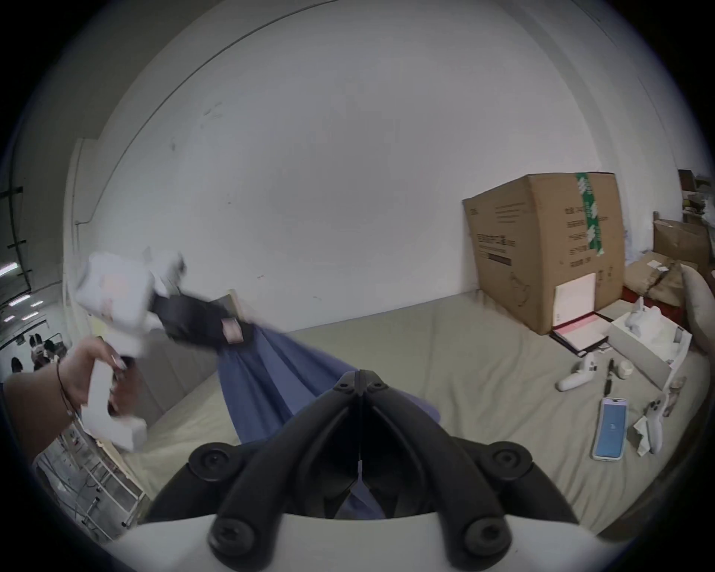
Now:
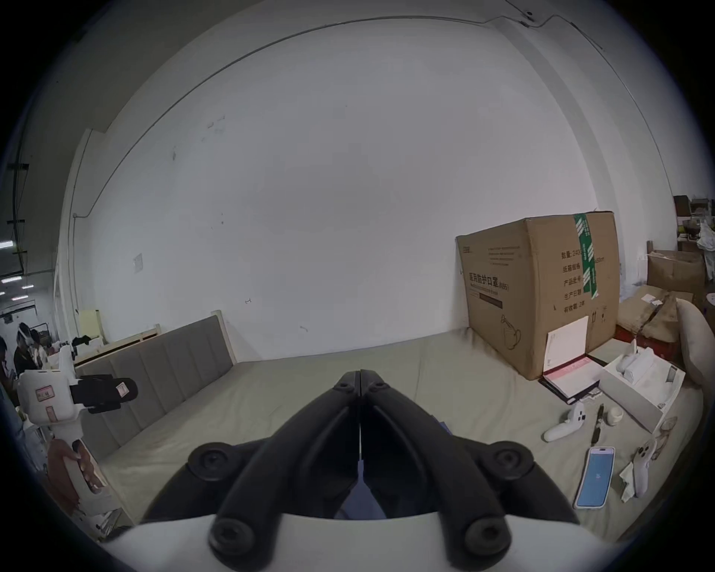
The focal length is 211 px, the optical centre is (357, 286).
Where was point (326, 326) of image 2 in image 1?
[339, 294]
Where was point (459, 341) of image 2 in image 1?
[470, 302]
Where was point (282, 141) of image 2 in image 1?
[282, 118]
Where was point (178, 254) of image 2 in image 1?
[187, 239]
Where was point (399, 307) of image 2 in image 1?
[409, 270]
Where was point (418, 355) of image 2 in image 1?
[430, 316]
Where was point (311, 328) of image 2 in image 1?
[324, 297]
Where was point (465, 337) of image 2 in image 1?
[476, 298]
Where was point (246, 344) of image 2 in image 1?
[261, 319]
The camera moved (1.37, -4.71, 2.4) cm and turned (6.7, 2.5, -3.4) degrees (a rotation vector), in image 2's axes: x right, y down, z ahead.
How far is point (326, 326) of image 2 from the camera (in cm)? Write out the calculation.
Same point in image 1: (339, 294)
Lens distortion: small
With the camera's turn undone = (339, 294) rotated by (-6.7, -2.5, 3.4) degrees = (328, 318)
Shift in y = 318 - 326 = -8 px, too small to triangulate
Estimated depth ≈ 116.3 cm
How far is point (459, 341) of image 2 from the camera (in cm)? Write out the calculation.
Same point in image 1: (470, 302)
Lens distortion: too large to triangulate
Estimated depth ≈ 92.3 cm
